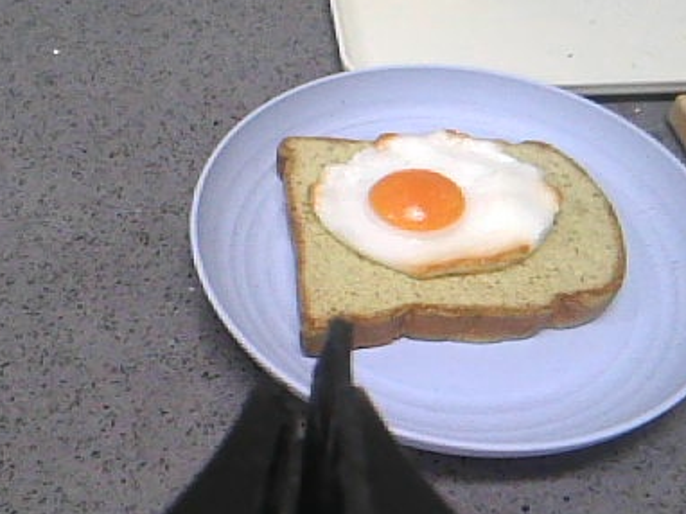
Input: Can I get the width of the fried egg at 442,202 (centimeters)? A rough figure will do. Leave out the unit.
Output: 10
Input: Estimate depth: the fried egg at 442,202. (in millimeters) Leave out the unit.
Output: 370
